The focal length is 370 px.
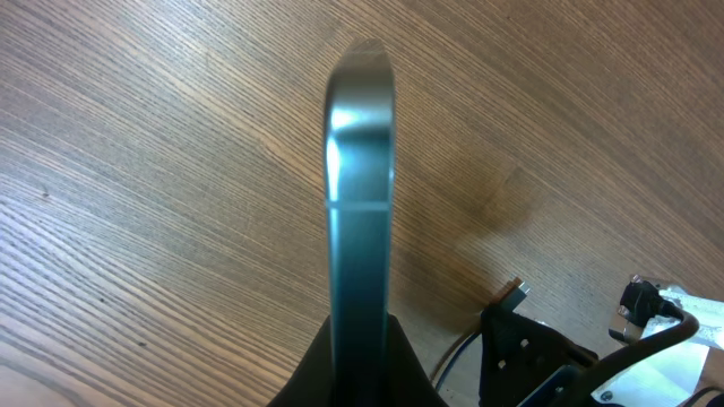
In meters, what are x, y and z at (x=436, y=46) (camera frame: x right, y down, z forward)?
(0.051, -0.109, 0.253)

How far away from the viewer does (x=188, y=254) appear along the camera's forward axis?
26.1cm

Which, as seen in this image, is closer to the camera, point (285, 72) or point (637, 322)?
point (637, 322)

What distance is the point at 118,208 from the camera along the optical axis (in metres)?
0.248

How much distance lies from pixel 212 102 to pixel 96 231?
120 mm

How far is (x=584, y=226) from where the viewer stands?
0.299 meters

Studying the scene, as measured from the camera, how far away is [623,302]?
0.681 ft

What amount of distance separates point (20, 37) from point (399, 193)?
257 millimetres

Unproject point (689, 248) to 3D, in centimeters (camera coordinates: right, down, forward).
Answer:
(28.6, 3.8, 31.7)

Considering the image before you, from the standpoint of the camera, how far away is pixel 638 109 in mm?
283

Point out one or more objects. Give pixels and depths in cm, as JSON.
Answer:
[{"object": "phone", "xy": [361, 204], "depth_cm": 5.5}]

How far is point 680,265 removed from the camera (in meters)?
0.320

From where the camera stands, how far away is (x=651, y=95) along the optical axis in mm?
282

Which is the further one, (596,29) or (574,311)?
(574,311)

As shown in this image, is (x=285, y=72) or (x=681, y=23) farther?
(x=681, y=23)

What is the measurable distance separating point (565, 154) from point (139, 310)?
34.1 centimetres

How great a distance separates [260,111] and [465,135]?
146 millimetres

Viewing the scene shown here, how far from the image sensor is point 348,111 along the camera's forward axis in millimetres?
52
